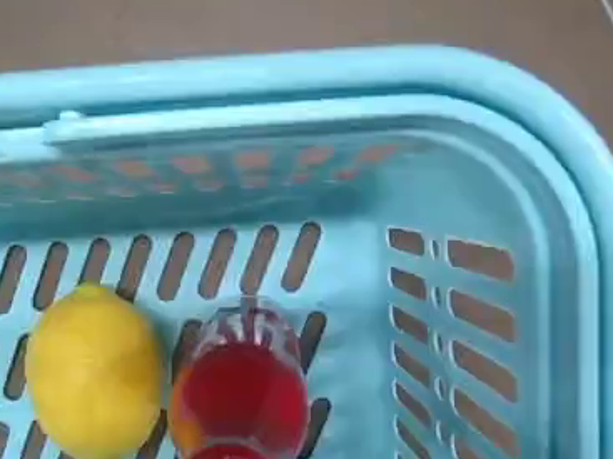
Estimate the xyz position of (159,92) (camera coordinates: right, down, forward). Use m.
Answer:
(-0.034, -0.032, 0.152)

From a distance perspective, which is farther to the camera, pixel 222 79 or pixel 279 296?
pixel 279 296

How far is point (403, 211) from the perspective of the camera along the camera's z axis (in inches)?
11.46

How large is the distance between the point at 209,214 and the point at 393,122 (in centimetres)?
18.4

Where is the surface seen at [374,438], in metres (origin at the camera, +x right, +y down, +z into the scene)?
(0.037, 0.114, 0.346)

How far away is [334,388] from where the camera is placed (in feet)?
1.127

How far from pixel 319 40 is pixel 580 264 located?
20.5 centimetres

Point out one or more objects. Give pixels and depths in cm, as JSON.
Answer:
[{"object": "yellow fruit", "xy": [96, 374], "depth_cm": 27.7}]

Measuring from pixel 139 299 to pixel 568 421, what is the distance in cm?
22.3

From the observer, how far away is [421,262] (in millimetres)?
276

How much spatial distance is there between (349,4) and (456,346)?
181mm

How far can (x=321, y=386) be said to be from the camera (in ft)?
1.124

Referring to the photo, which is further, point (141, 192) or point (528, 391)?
point (141, 192)

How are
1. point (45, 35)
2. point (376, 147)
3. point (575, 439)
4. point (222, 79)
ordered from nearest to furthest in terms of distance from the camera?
point (222, 79) < point (575, 439) < point (376, 147) < point (45, 35)

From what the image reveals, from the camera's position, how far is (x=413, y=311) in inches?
11.45

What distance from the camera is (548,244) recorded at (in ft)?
0.581

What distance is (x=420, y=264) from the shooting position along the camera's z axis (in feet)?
0.916

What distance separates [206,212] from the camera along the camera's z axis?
13.11 inches
